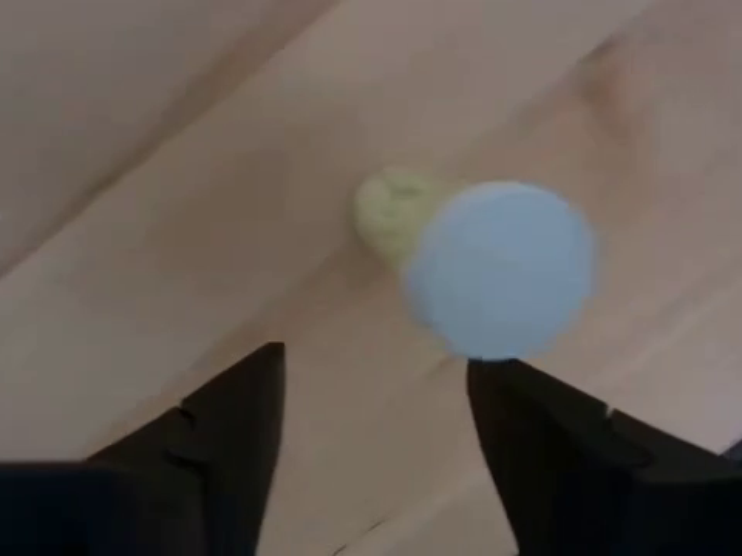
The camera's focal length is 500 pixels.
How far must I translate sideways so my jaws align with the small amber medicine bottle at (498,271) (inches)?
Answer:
0.5 in to the right.
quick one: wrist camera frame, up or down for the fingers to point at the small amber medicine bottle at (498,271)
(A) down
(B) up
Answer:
(B)
